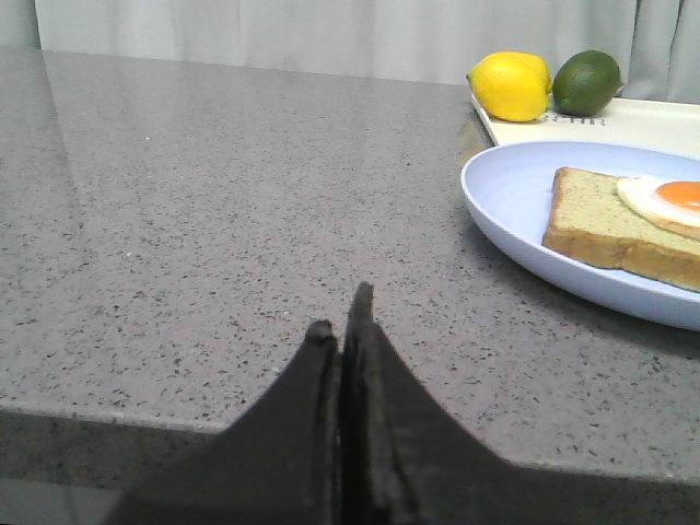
The sandwich at x=614, y=225 lies at roughly 296 millimeters from the camera.
distance from the sandwich at x=614, y=225 to point x=625, y=216 is roughly 19 millimeters
Between point x=667, y=316 and point x=575, y=438, the lens is nearest to point x=575, y=438.
The distance between the lens and point x=394, y=77 is 754 millimeters.
The depth of point x=506, y=338 is 240 millimeters.
Between point x=575, y=438 and point x=667, y=316, the distance is 81 millimeters.
The nearer to the camera, of point x=229, y=299 and point x=625, y=216, is point x=229, y=299.
Relative to the camera, point x=481, y=79 sits at a depth of 555 millimeters.
